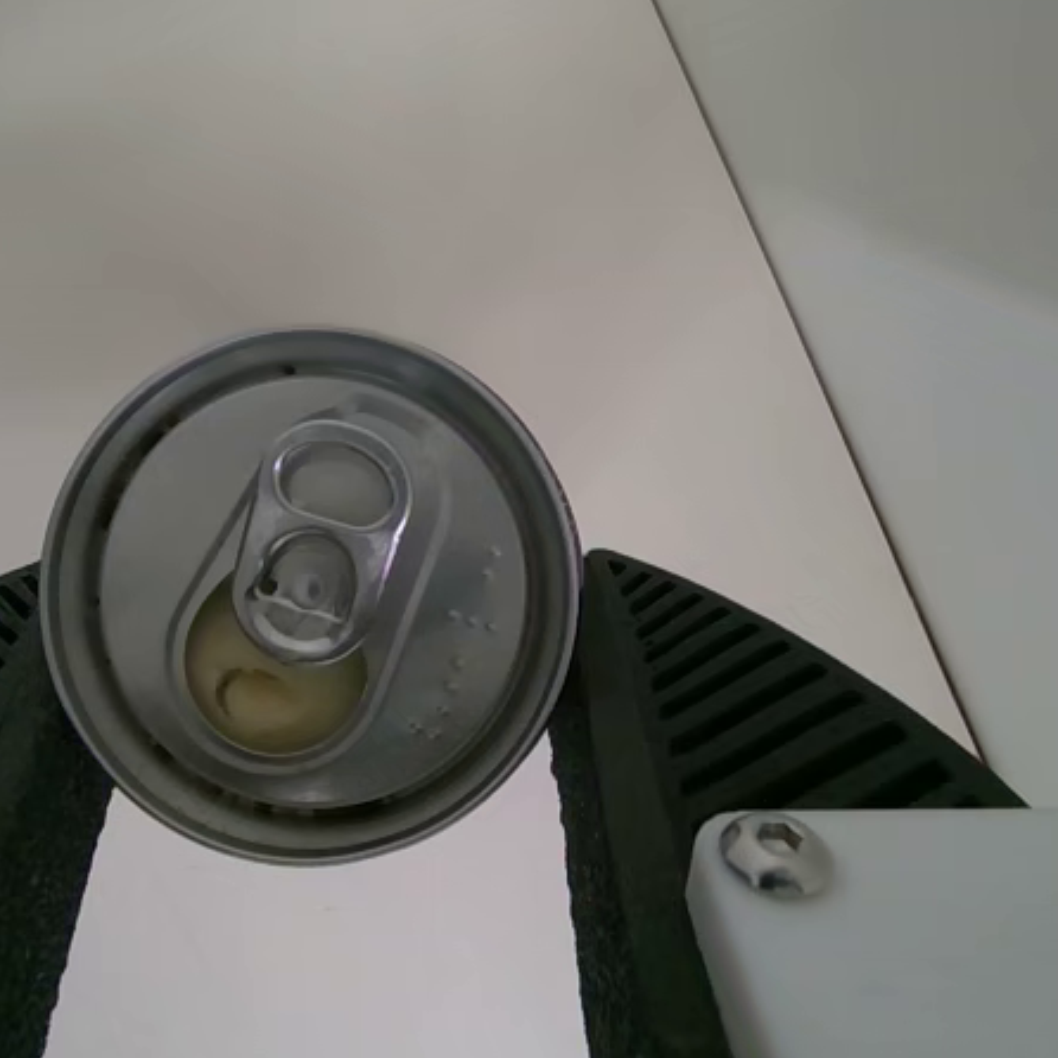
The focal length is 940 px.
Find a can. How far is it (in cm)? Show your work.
Location: (314, 551)
Opposite edges: (43, 595), (577, 595)
Size in the image = 577 − 43 = 534 px
True size ≈ 5.6 cm
Distance from the camera = focal length × true size / size in the image = 940 × 5.6 / 534 = 9.9 cm
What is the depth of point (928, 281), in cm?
21.0
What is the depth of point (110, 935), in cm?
23.0
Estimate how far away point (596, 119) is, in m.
0.237
